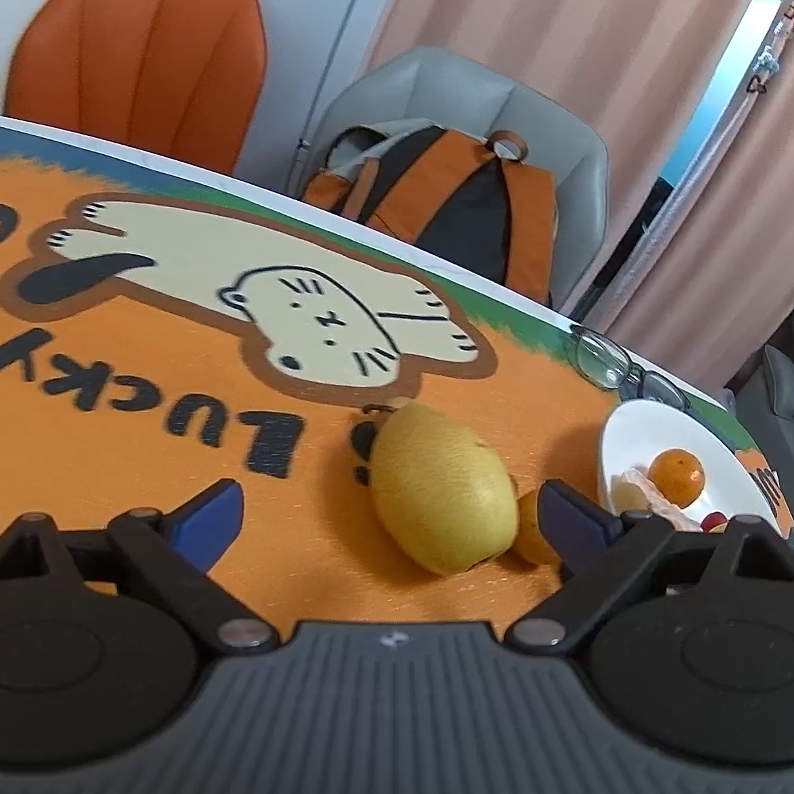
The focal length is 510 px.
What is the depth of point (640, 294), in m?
1.580
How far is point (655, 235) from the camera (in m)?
1.455
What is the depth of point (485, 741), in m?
0.041
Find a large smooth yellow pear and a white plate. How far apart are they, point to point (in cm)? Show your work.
Large smooth yellow pear: pixel (439, 487), depth ≈ 19.4 cm
White plate: pixel (639, 429), depth ≈ 32.5 cm
Difference in the image plane ≈ 15.6 cm
Depth difference = 32.5 - 19.4 = 13.1 cm
Distance = √(difference in the image plane² + depth difference²) = √(15.6² + 13.1²) = 20.4 cm
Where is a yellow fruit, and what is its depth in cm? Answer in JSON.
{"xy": [676, 471], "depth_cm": 29.5}
